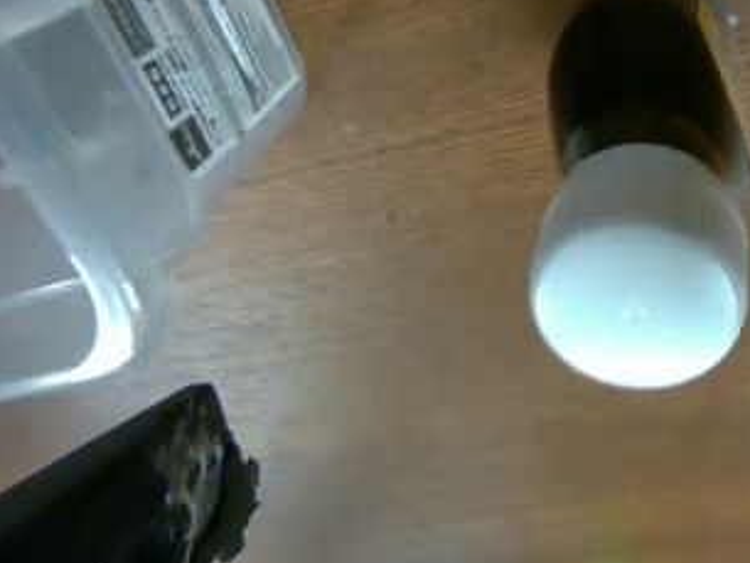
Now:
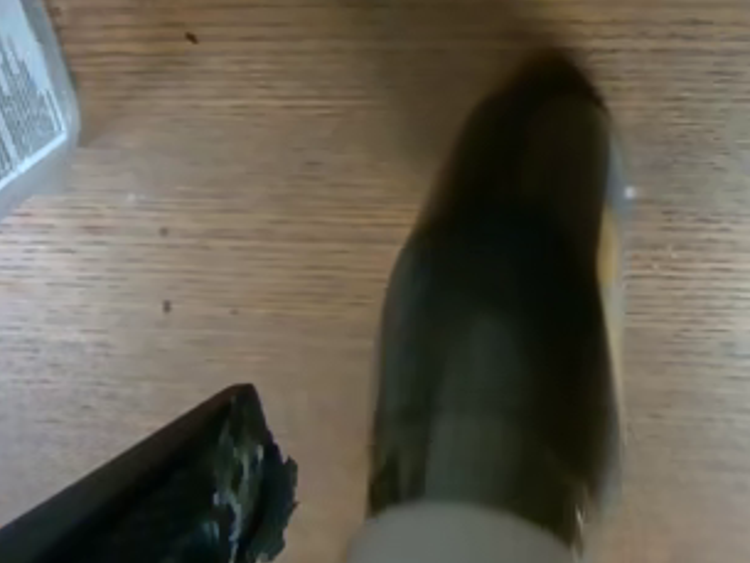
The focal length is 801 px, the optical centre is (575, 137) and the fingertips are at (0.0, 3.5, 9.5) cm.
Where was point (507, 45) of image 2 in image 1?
out of view
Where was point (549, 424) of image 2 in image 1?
[674, 102]
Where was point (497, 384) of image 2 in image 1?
[634, 83]
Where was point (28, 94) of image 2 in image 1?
[269, 46]
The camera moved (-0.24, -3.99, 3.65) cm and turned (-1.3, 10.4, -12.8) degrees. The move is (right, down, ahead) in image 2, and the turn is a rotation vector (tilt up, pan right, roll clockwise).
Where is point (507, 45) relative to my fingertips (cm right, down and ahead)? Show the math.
In image 1: out of view, so can't triangulate
Depth ≈ 15.5 cm
Right of the camera = (x − centre x) × depth ÷ focal length = (507 − 575) × 15.5 ÷ 801 = -1.3 cm
Down from the camera = (y − centre y) × depth ÷ focal length = (45 − 137) × 15.5 ÷ 801 = -1.8 cm
From the fingertips = (right, down, depth) − fingertips = (-1.3, -1.8, 15.5) − (0.0, 3.5, 9.5) = (-1.3, -5.3, 6.0) cm
Would closing now pinch that exact spot? no
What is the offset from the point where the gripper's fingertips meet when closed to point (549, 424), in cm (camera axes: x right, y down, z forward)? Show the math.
In image 1: (674, 102)
Lens distortion: small
With the camera's turn undone = (674, 102) rotated by (1.3, -10.4, 12.8) degrees = (537, 91)
Shift in y = 91 − 424 = -333 px
Pixels from centre = 91 − 137 = -46 px
Depth = (focal length × move down − pixels from centre × move ahead) ÷ shift = (801 × (-3.99) − (-46) × 3.65) ÷ (-333) = (-3195.99 − (-167.9)) ÷ (-333) = -3028.09 ÷ (-333) = 9.1 cm
Right of the camera = (x − centre x) × depth ÷ focal length = (549 − 575) × 9.1 ÷ 801 = -0.3 cm
Down from the camera = (y − centre y) × depth ÷ focal length = (424 − 137) × 9.1 ÷ 801 = 3.3 cm
From the fingertips = (right, down, depth) − fingertips = (-0.3, 3.3, 9.1) − (0.0, 3.5, 9.5) = (-0.3, -0.2, -0.4) cm
Would closing now pinch that exact spot? yes
